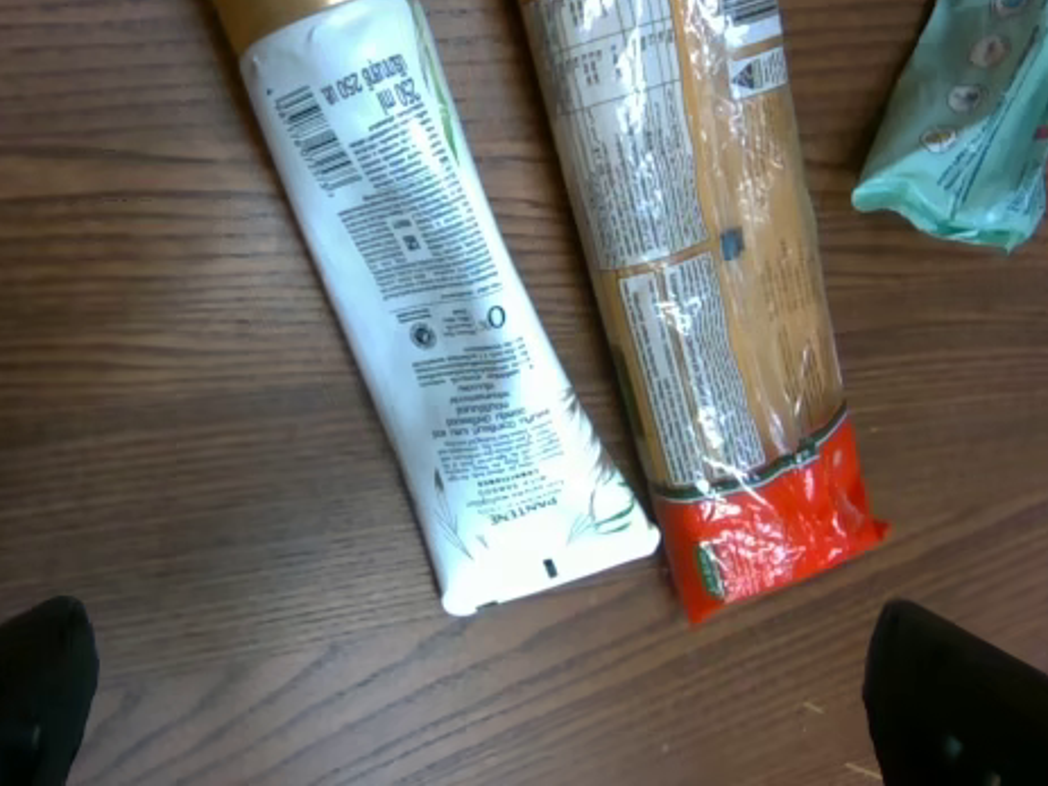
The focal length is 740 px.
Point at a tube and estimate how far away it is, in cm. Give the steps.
Location: (528, 513)
Endpoints: (331, 300), (498, 236)
Size in pixels = √((498 - 331)² + (300 - 236)²) = 179 px
Actual size ≈ 5.2 cm
Depth = focal length · actual size / size in pixels = 740 · 5.2 / 179 = 21.5 cm
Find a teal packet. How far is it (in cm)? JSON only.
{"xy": [1021, 23], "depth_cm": 25.8}
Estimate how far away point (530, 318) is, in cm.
20.9
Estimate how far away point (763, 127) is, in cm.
22.6
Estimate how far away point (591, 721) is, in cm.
29.5
